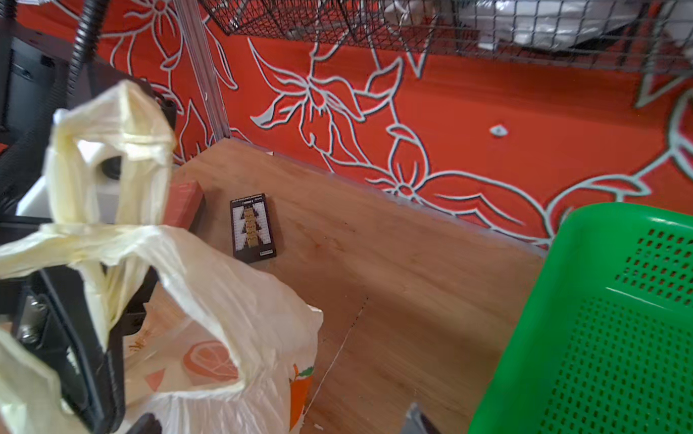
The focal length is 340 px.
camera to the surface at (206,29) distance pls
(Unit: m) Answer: 0.718 m
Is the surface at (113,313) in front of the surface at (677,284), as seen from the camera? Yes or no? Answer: yes
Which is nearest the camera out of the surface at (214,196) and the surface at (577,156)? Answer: the surface at (577,156)
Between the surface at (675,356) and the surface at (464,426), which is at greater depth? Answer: the surface at (675,356)
